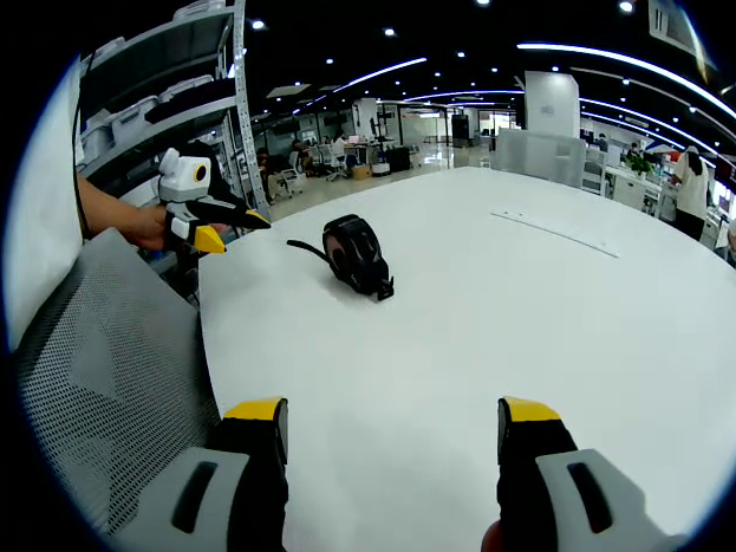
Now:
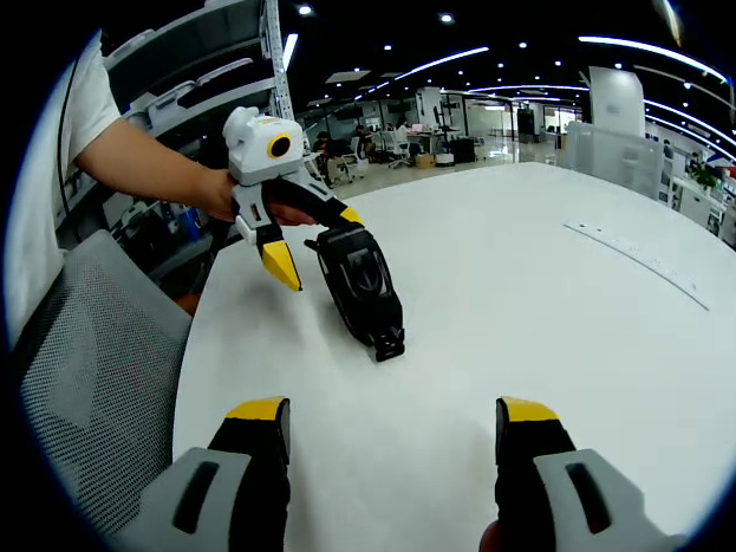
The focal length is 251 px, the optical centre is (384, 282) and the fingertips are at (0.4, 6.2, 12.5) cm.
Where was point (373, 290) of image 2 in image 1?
[371, 255]
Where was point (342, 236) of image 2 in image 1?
[348, 222]
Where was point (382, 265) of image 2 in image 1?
[375, 240]
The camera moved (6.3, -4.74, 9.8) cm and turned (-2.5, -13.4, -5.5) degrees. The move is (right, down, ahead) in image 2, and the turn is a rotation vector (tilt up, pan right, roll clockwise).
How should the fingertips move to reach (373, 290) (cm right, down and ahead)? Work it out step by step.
In image 1: (371, 255)
Lens distortion: small
Without the rotation = (371, 255) rotated by (2.5, 13.4, 5.5) degrees = (434, 245)
Shift in x = 434 - 373 = 61 px
Pixels from centre = 434 - 384 = 50 px
Depth = (focal length × move right - pixels from centre × move ahead) / shift = (251 × 6.3 - 50 × 9.8) / 61 = (1581.3 - 490) / 61 = 1091.3 / 61 = 17.9 cm
Right of the camera = (x - centre x) × depth / focal length = (373 - 384) × 17.9 / 251 = -0.8 cm
Down from the camera = (y - centre y) × depth / focal length = (290 - 282) × 17.9 / 251 = 0.6 cm
From the fingertips = (right, down, depth) - fingertips = (-0.8, 0.6, 17.9) - (0.4, 6.2, 12.5) = (-1.2, -5.6, 5.4) cm
Would the fingertips close on that exact spot? no
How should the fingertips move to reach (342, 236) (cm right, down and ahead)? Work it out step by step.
In image 1: (348, 222)
Lens distortion: small
Without the rotation = (348, 222) rotated by (2.5, 13.4, 5.5) degrees = (413, 210)
Shift in x = 413 - 342 = 71 px
Pixels from centre = 413 - 384 = 29 px
Depth = (focal length × move right - pixels from centre × move ahead) / shift = (251 × 6.3 - 29 × 9.8) / 71 = (1581.3 - 284.2) / 71 = 1297.1 / 71 = 18.3 cm
Right of the camera = (x - centre x) × depth / focal length = (342 - 384) × 18.3 / 251 = -3.1 cm
Down from the camera = (y - centre y) × depth / focal length = (236 - 282) × 18.3 / 251 = -3.4 cm
From the fingertips = (right, down, depth) - fingertips = (-3.1, -3.4, 18.3) - (0.4, 6.2, 12.5) = (-3.5, -9.6, 5.8) cm
Would the fingertips close on that exact spot? no
